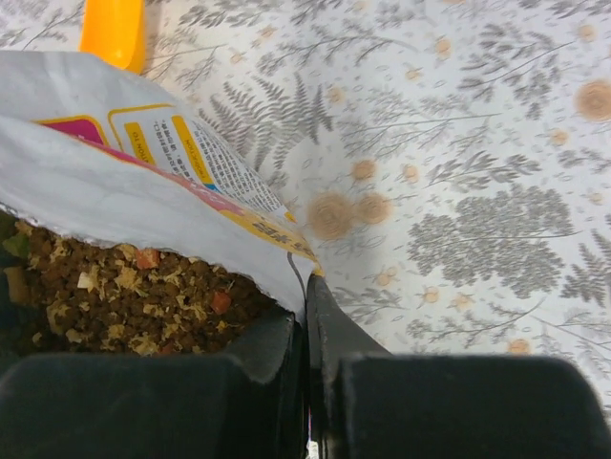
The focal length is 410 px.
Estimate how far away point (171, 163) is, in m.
0.16
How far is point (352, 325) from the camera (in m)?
0.10
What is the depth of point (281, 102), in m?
0.41
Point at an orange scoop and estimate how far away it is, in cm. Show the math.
Location: (113, 32)
Edges: (81, 36), (145, 36)
Apparent span = 145 - 81 = 64 px
Actual span ≈ 5.9 cm
Distance from the camera = focal length * actual span / apparent span = 410 * 5.9 / 64 = 37.8 cm
